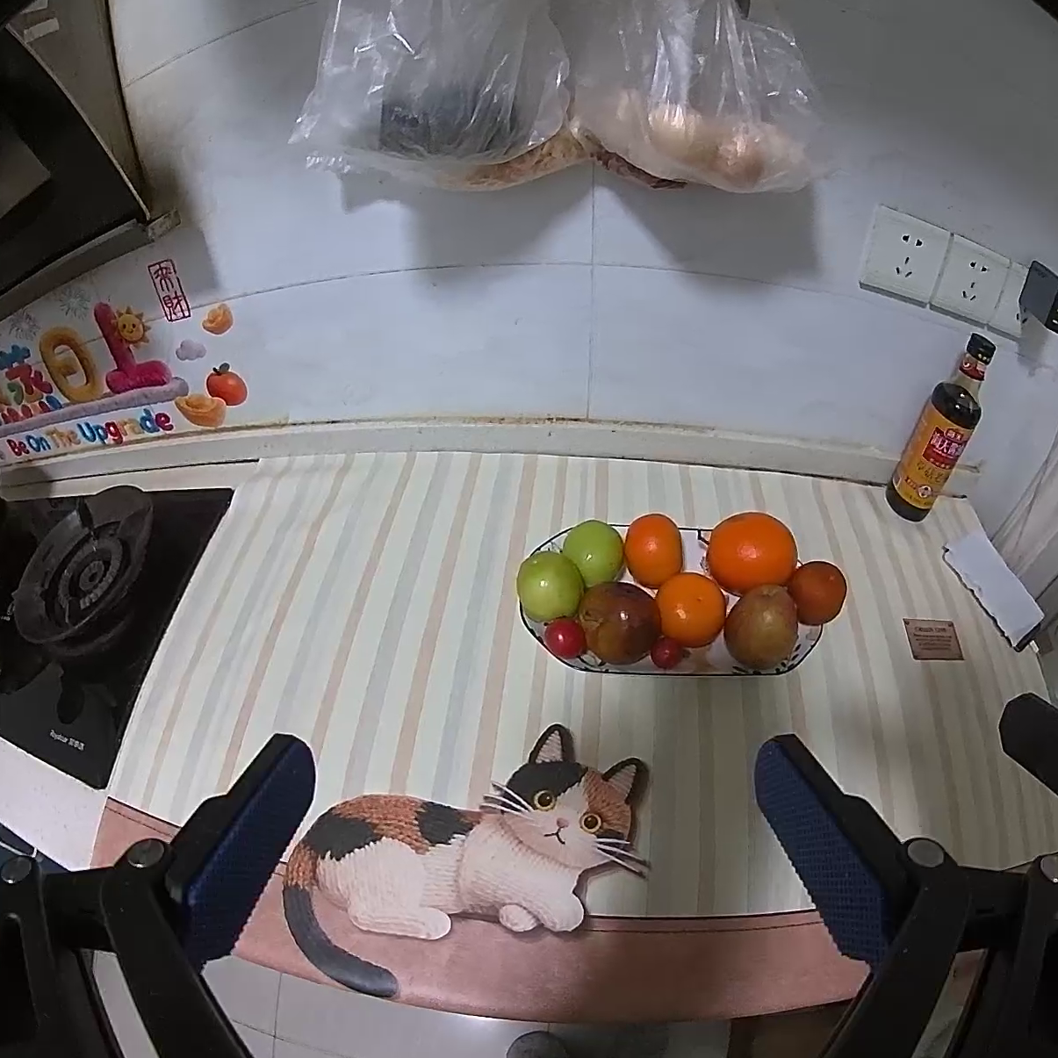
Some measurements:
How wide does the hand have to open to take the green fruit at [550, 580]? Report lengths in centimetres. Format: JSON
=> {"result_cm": 5.3}
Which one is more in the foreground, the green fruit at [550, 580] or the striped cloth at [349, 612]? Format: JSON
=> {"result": "green fruit"}
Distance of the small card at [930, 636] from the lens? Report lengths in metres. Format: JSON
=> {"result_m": 0.445}
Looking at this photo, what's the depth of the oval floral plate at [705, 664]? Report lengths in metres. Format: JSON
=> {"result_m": 0.431}
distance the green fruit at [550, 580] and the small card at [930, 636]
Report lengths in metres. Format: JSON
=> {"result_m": 0.404}
